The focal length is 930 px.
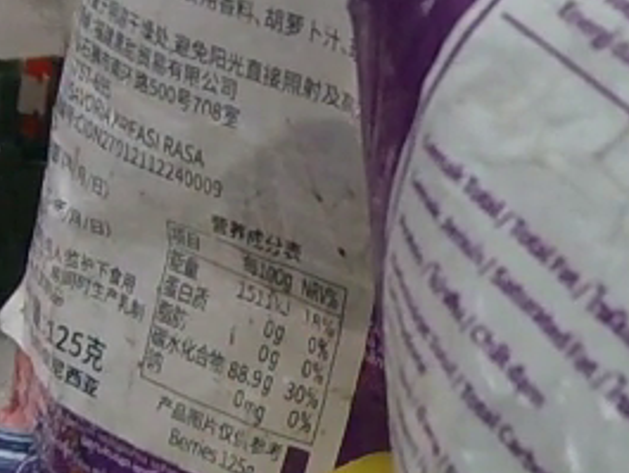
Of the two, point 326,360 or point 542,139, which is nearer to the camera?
point 542,139

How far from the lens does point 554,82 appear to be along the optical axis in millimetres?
53

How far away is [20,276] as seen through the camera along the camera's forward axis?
23.8 cm

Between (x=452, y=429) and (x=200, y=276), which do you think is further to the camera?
(x=200, y=276)

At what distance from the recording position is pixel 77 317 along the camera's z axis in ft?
0.36

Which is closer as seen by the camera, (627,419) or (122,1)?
(627,419)

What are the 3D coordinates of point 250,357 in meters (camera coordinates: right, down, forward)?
(-0.006, 0.012, 0.100)

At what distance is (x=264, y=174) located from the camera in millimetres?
93

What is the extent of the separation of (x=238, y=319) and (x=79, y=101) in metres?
0.03

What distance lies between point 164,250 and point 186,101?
1.7 centimetres

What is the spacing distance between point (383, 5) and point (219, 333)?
4.8cm

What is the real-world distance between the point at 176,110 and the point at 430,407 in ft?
0.16

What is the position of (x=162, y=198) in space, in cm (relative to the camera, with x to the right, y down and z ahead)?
(-1.5, -0.4, 9.9)

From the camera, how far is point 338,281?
0.312 ft

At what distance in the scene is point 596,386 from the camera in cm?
5.0

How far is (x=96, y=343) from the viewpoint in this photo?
0.352ft

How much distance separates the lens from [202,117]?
0.09 metres

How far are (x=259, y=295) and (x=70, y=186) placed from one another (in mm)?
26

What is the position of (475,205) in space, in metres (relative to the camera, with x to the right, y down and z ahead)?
(0.010, -0.002, 0.055)

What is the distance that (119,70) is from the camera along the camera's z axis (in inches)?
3.85
